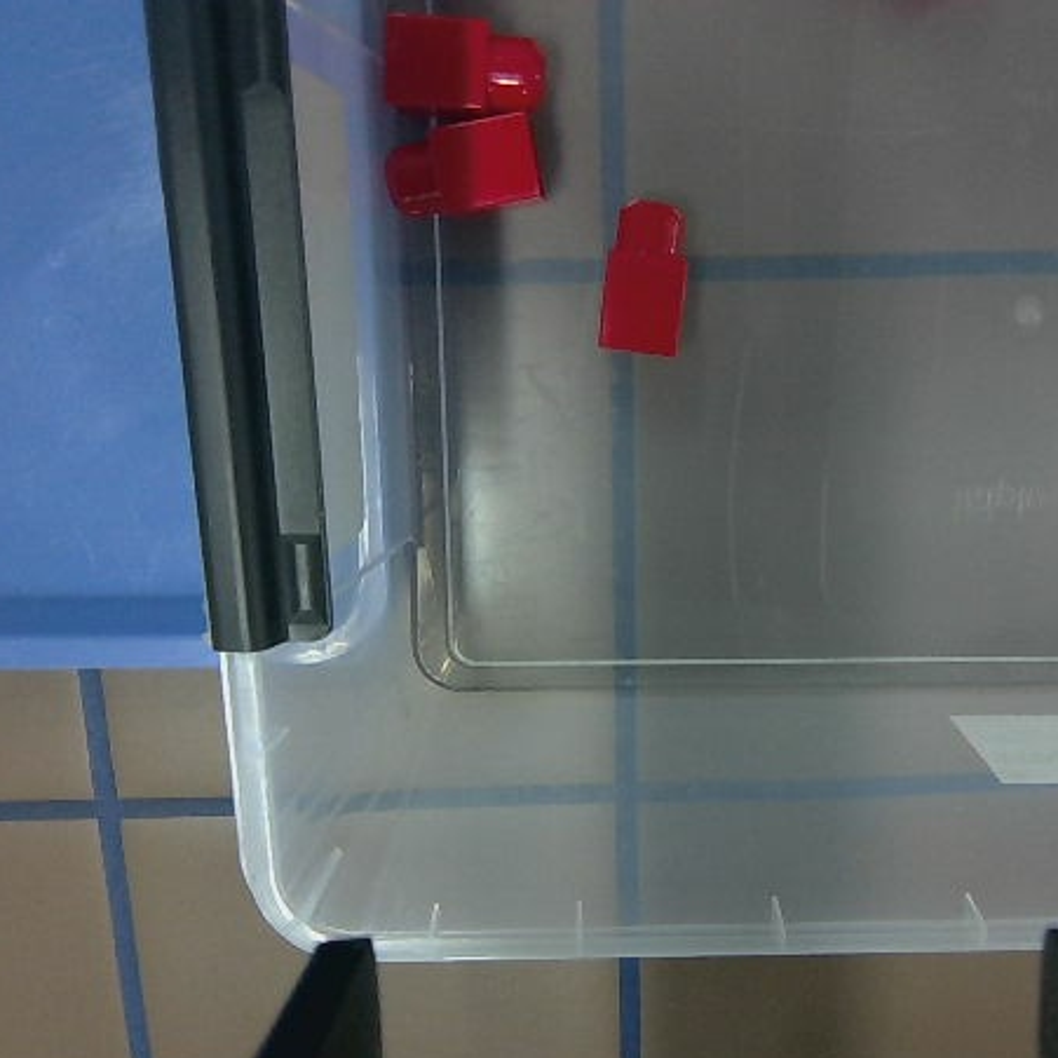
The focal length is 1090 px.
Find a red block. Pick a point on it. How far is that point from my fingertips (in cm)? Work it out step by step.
Where the fingertips would meet: at (702, 957), depth: about 16.0 cm
Red block: at (641, 292), depth: about 41.6 cm
Ahead = object depth - fingertip depth = 41.6 - 16.0 = 25.6 cm
Right of the fingertips: about -0.4 cm
Down from the fingertips: about -16.3 cm
Distance = sqrt(ahead^2 + right^2 + down^2) = sqrt(25.6^2 + (-0.4)^2 + (-16.3)^2) = 30.4 cm
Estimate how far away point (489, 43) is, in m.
0.40
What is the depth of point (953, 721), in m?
0.49
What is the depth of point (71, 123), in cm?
43.0
